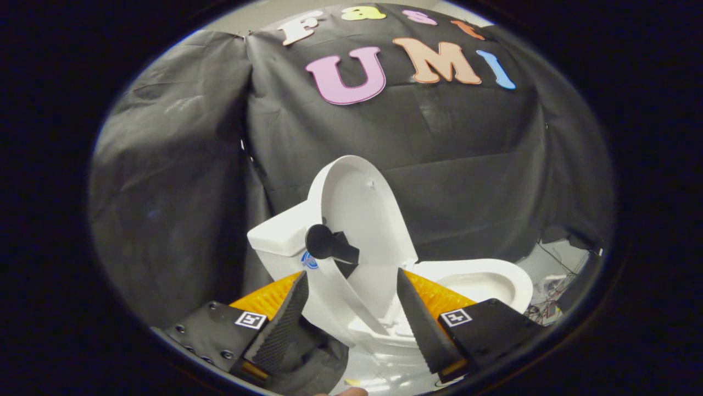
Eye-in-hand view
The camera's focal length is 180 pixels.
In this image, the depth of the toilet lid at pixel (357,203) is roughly 0.393 meters.
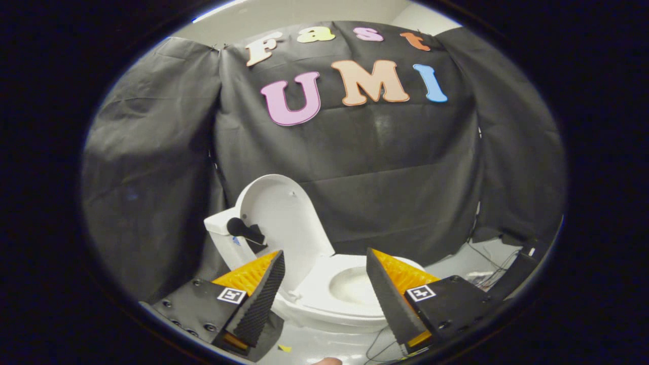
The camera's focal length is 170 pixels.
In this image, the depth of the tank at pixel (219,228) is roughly 0.334 meters.
